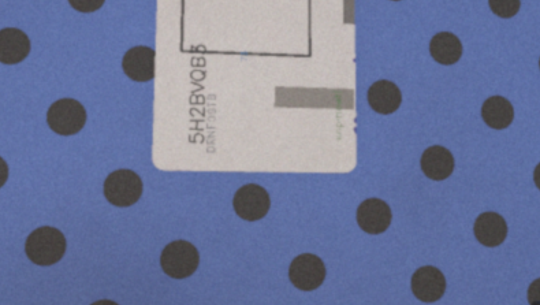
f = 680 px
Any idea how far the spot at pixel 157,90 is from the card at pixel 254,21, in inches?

1.3 inches.

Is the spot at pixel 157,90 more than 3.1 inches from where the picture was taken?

Yep.

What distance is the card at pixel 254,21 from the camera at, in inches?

7.3 inches.

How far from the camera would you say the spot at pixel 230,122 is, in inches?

7.2 inches.

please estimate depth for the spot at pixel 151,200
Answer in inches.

7.0 inches.

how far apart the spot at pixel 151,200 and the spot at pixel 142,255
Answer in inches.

0.6 inches.

